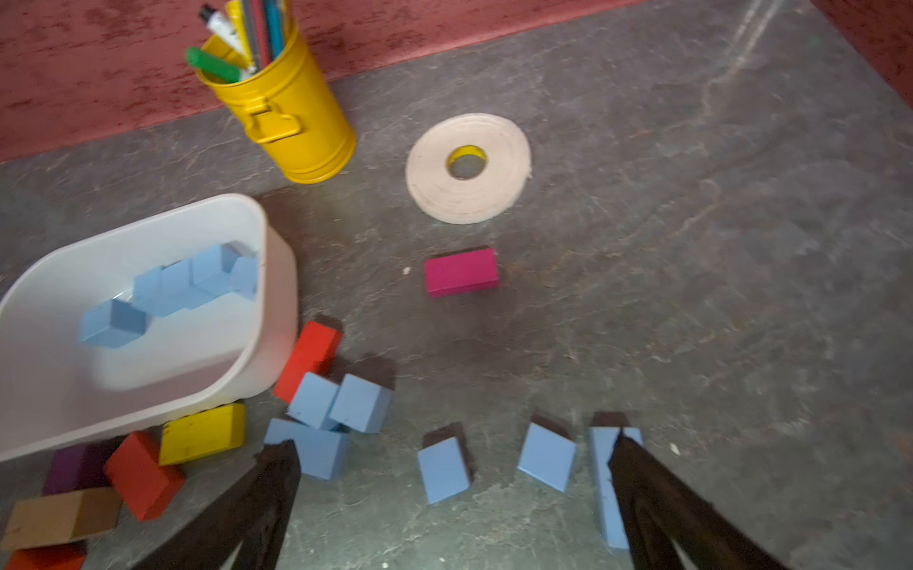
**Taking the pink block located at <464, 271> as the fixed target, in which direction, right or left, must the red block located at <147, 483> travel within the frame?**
right

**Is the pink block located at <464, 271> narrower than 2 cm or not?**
no

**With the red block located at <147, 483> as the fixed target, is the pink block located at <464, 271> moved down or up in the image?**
down

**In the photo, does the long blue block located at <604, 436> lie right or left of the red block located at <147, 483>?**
right

